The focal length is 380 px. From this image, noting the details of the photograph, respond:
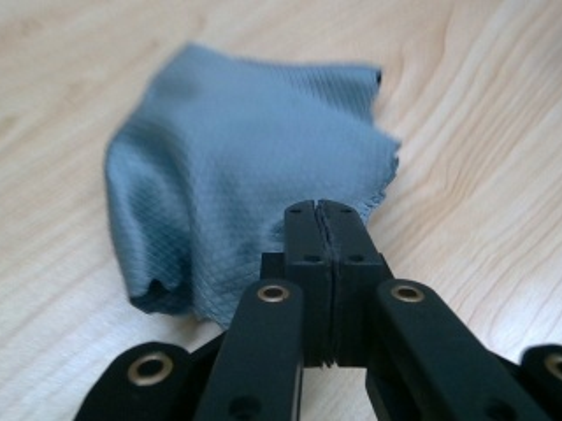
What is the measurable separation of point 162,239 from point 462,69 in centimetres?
18.9

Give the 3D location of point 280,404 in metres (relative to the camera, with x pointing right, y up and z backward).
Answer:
(0.000, -0.025, -0.048)

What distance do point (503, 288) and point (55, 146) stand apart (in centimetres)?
20.8

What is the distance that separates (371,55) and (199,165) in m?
0.136

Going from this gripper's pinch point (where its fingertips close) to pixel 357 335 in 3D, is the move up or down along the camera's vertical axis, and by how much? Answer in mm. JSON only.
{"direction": "down", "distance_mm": 19}

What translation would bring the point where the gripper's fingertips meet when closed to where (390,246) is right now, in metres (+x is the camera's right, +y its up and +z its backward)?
(0.037, -0.008, -0.048)

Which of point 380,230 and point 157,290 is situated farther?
point 380,230

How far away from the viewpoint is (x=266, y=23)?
0.748ft

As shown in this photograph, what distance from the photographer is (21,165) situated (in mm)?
174

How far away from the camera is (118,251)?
5.19 inches

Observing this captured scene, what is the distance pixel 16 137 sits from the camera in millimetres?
181

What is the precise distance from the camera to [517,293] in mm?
153

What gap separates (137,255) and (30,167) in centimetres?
8.9

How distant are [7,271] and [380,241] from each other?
15.1 cm

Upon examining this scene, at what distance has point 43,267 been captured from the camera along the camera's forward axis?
15.1 cm

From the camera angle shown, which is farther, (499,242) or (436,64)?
(436,64)

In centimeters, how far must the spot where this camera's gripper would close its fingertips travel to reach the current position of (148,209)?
6.4

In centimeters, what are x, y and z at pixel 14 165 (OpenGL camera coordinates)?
(-12.2, 2.1, -17.3)

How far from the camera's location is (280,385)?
5.1 centimetres

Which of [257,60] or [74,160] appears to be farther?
[257,60]

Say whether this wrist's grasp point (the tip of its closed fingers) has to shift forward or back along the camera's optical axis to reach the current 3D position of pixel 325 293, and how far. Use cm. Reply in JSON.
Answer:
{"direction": "back", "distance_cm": 3.5}

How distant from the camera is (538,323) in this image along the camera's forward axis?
14.8 cm

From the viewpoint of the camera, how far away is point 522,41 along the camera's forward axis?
9.05 inches

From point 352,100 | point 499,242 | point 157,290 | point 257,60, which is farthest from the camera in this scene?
point 257,60

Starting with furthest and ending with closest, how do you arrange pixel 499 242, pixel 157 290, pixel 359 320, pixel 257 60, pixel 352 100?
pixel 257 60 → pixel 352 100 → pixel 499 242 → pixel 157 290 → pixel 359 320

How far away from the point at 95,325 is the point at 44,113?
0.114 m

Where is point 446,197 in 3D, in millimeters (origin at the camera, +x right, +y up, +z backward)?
(76, 6, -174)
